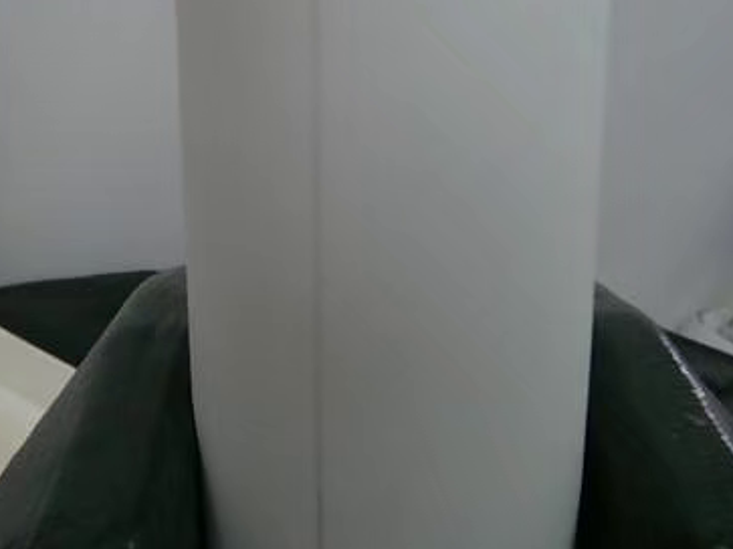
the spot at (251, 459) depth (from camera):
61 mm
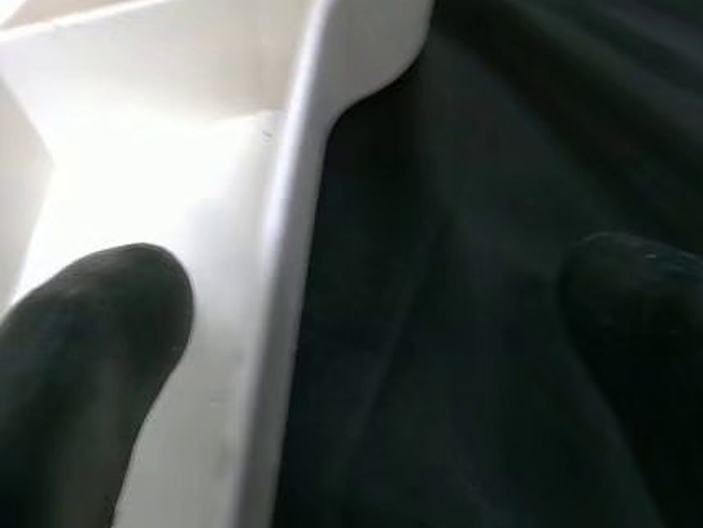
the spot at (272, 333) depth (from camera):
83 mm
